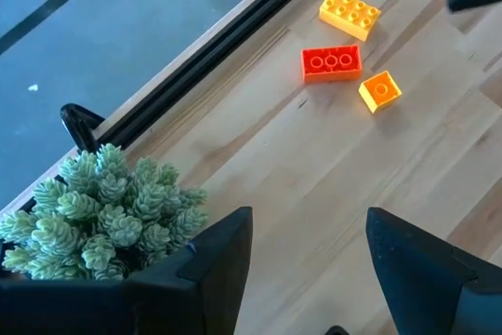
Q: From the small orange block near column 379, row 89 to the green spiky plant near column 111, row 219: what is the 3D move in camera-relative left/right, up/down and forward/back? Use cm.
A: left: 22.1 centimeters, down: 12.1 centimeters, back: 12.5 centimeters
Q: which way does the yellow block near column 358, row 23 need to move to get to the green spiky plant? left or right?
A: left
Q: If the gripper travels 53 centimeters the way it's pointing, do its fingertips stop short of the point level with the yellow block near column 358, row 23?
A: no
